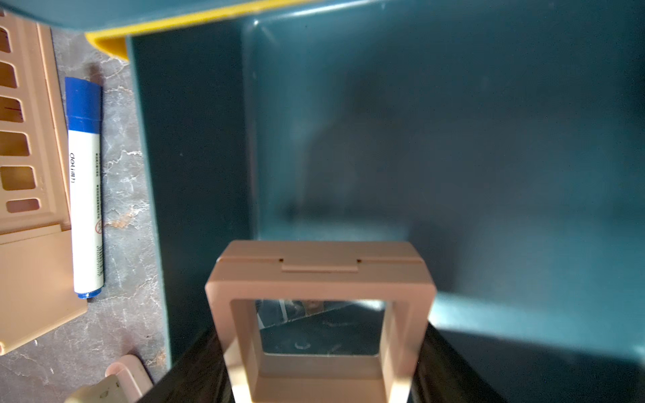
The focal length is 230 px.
(1) distance from pixel (207, 182) to the tan brooch box at pixel (320, 275)?
(1) 2.5 inches
(2) 3.6 inches
(3) 5.3 inches
(4) 7.9 inches
Solution: (1) 2.5 inches
(2) Need to know how much deeper the open teal drawer at pixel (453, 140) is than the tan brooch box at pixel (320, 275).
(1) 0.5 inches
(2) 2.2 inches
(3) 1.3 inches
(4) 0.8 inches
Solution: (3) 1.3 inches
(3) I'd like the distance from the camera to pixel (168, 345).
(1) 1.6 inches
(2) 3.2 inches
(3) 0.8 inches
Solution: (2) 3.2 inches
(4) Pixel (307, 198) nearer to the lens than pixel (427, 311)?
(1) No
(2) Yes
Solution: (1) No
(5) How far away does pixel (581, 302) sit from the point where this was shot?
(1) 2.1 inches
(2) 3.7 inches
Solution: (2) 3.7 inches
